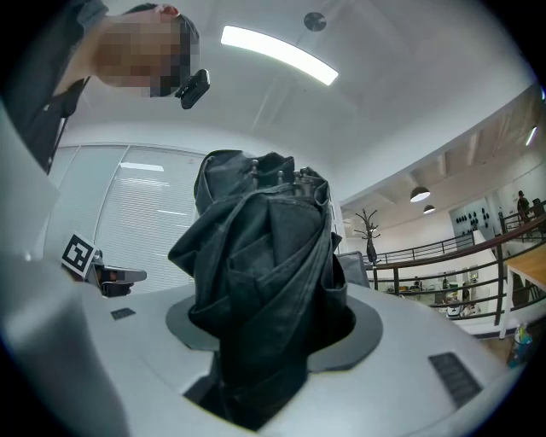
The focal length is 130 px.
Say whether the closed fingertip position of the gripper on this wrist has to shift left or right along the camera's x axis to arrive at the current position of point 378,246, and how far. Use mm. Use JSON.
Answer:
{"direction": "right", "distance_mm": 3943}

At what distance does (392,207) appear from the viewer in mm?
3629

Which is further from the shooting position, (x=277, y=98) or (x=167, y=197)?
(x=277, y=98)

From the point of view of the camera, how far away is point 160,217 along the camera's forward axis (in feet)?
3.249

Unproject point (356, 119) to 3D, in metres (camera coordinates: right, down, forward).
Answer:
(1.516, -1.788, 1.832)

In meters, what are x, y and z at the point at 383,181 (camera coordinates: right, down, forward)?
(1.549, -0.493, 1.485)

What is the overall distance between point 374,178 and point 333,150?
44.00 inches

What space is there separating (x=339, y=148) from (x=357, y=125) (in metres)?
0.557

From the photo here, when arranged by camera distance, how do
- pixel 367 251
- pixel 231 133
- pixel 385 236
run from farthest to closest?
pixel 385 236 > pixel 231 133 > pixel 367 251

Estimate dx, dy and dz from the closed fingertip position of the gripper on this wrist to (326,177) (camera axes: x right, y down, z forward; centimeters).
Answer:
(92.3, -72.7, 204.3)

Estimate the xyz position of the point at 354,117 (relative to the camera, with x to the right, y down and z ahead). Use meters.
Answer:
(1.446, -1.787, 1.776)

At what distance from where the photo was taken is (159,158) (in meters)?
1.109

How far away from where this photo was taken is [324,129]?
2135mm

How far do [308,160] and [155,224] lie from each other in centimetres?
227.5

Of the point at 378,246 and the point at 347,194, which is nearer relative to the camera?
the point at 347,194

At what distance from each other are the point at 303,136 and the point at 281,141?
1.980 feet

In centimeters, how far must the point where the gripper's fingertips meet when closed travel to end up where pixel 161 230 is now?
134.9

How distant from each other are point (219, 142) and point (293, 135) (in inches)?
52.52

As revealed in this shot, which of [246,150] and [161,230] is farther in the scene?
[246,150]

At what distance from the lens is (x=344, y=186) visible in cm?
205.1

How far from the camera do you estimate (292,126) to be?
2.143 meters

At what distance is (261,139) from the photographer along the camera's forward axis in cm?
177.7

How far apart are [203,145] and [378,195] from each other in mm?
5393

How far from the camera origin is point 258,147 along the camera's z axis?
1.716 m

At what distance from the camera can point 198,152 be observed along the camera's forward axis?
130.8 cm

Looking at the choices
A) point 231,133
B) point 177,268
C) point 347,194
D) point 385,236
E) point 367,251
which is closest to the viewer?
point 177,268

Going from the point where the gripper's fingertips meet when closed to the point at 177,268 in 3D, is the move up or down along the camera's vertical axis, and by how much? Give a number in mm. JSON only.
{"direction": "down", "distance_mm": 412}
